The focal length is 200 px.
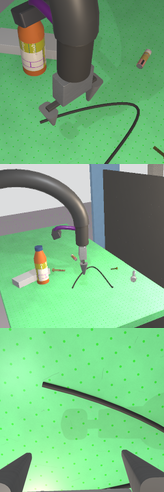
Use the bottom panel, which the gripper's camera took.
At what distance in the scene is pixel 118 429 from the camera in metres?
0.214

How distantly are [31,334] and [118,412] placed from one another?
0.113 metres

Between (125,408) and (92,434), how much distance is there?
44 mm

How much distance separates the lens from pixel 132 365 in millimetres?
193

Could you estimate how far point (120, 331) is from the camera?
18.4 cm

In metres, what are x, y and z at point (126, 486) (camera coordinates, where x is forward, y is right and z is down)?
(0.231, 0.051, 0.089)

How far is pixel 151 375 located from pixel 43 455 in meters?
0.142

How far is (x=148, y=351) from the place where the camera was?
19.0 centimetres

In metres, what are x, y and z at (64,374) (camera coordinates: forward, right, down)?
(0.195, -0.017, -0.035)

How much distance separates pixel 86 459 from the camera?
0.225 metres

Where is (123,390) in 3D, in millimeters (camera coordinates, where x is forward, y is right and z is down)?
(201, 41, -20)

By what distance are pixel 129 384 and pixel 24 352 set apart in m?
0.105

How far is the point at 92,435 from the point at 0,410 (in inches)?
3.90

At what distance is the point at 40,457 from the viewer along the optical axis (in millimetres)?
223

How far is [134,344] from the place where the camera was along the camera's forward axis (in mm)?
188

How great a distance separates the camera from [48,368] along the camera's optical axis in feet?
0.634

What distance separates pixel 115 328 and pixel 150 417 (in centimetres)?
9.6

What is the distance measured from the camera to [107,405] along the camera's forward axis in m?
0.201
